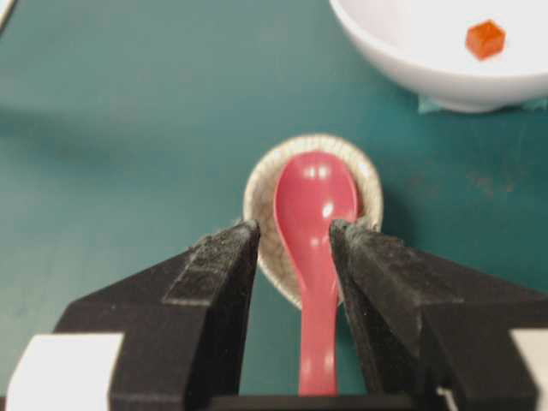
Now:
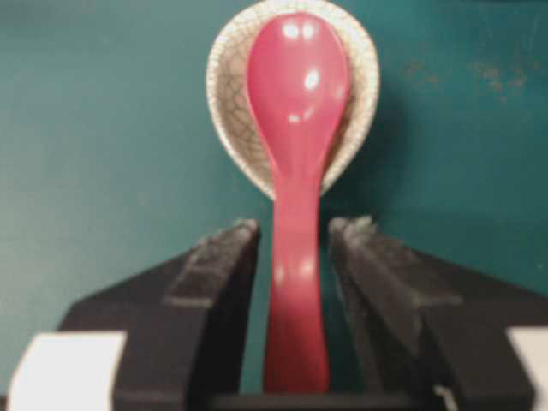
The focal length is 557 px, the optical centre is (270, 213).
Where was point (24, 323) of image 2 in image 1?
out of view
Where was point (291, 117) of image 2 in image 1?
[312, 240]
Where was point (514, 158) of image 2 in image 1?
[506, 257]
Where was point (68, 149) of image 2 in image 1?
[137, 270]
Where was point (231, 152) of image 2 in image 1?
[266, 271]
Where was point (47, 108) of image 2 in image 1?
[119, 236]
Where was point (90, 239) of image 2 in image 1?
hidden
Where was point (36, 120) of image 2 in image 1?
[111, 247]
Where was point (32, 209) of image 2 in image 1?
hidden
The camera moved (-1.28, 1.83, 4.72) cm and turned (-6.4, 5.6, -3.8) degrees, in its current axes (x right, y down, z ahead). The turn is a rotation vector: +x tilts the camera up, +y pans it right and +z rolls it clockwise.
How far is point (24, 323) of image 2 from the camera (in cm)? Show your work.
Match in image 1: out of view, so can't triangulate
Estimated depth ≈ 19.1 cm
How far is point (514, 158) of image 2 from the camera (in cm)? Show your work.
Match in image 1: (506, 257)
Lens distortion: small
Without the rotation = (506, 257) rotated by (6.4, -5.6, 3.8) degrees = (442, 207)
Parallax in x = 442 − 514 = -72 px
Pixels from centre = 442 − 270 = 172 px
Depth = (focal length × move right − pixels from centre × move ahead) / parallax = (557 × (-1.28) − 172 × 4.72) / (-72) = (-712.96 − 811.84) / (-72) = -1524.8 / (-72) = 21.2 cm
